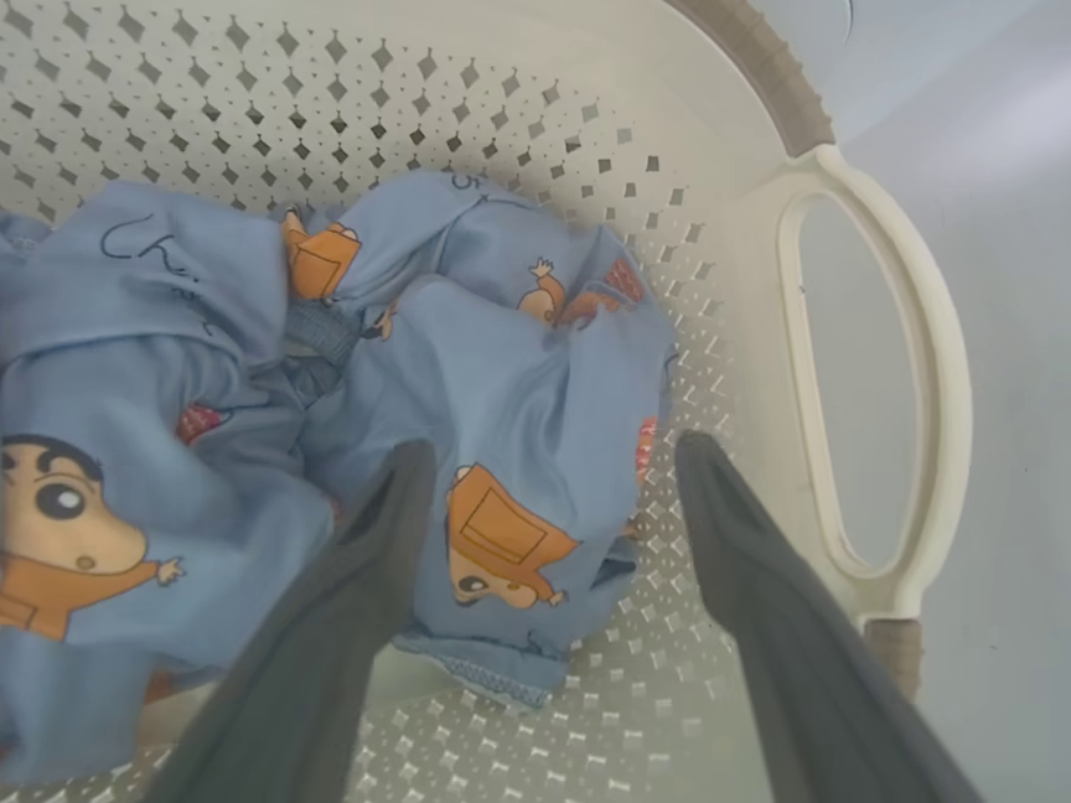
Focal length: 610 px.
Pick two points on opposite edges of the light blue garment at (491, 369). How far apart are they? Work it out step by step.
Real size ≈ 16.0 cm
Endpoints: (444, 665), (518, 200)
Size in pixels = √((518 - 444)² + (665 - 200)²) = 471 px
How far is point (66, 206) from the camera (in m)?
0.187
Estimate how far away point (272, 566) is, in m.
0.156
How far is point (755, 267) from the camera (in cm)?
17.3
